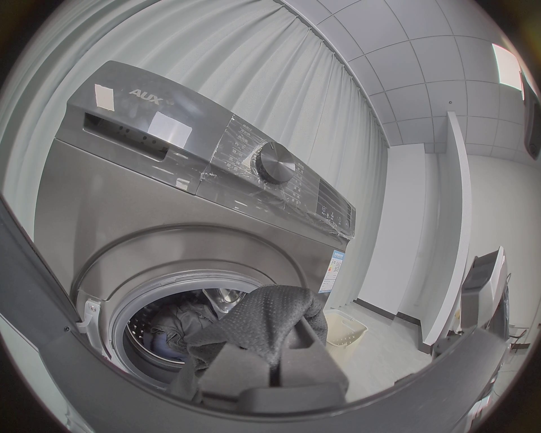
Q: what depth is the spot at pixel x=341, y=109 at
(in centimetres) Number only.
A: 116.2
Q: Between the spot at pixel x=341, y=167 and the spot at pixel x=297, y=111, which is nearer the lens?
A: spot at pixel x=297, y=111
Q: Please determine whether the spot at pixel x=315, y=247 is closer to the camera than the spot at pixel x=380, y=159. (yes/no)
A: Yes
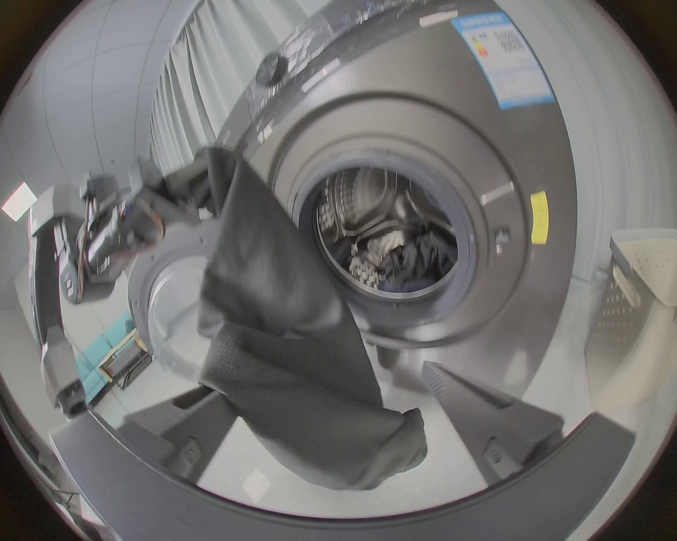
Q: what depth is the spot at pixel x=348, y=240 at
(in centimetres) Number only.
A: 65.1
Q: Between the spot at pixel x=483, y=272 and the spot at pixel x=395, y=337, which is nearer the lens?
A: spot at pixel x=483, y=272
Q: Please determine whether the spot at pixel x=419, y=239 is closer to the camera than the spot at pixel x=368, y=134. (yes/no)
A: No
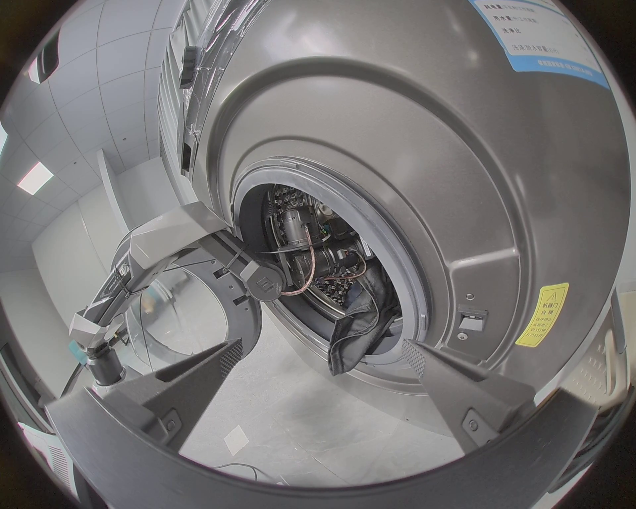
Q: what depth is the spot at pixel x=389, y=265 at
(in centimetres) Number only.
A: 11.5
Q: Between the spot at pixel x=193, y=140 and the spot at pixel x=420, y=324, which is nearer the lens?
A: spot at pixel x=420, y=324
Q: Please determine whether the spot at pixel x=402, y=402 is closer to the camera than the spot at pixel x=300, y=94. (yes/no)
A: No
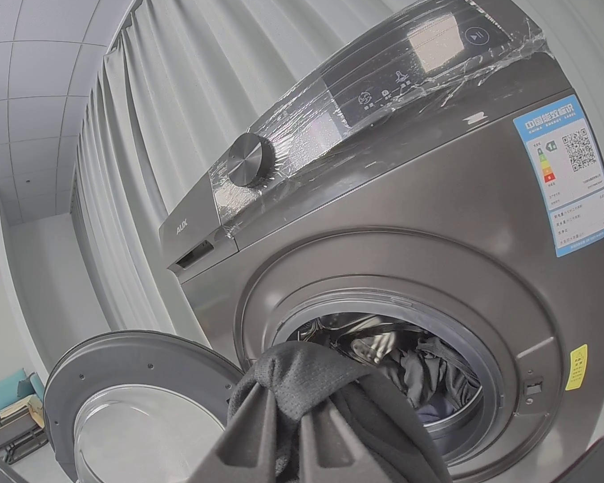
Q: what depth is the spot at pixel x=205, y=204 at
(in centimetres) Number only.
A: 30.7
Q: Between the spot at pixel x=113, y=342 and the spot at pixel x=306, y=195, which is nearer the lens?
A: spot at pixel x=306, y=195
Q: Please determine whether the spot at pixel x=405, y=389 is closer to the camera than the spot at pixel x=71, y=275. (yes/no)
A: Yes
